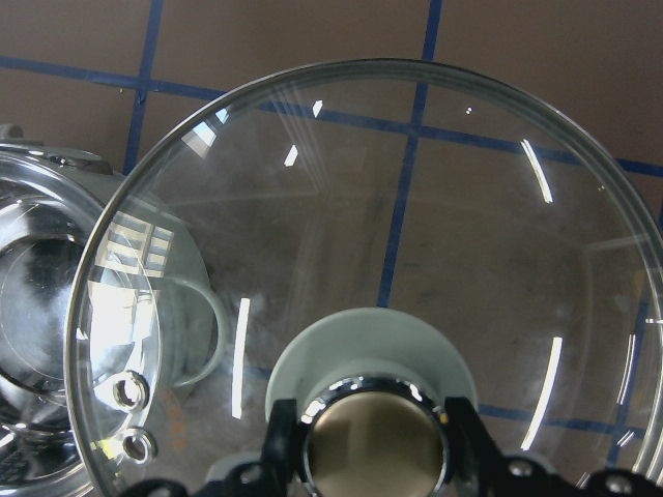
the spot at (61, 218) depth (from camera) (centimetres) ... 37
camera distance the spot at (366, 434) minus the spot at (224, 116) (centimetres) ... -6
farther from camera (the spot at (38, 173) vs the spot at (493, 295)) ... spot at (493, 295)
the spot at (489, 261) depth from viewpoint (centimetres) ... 40
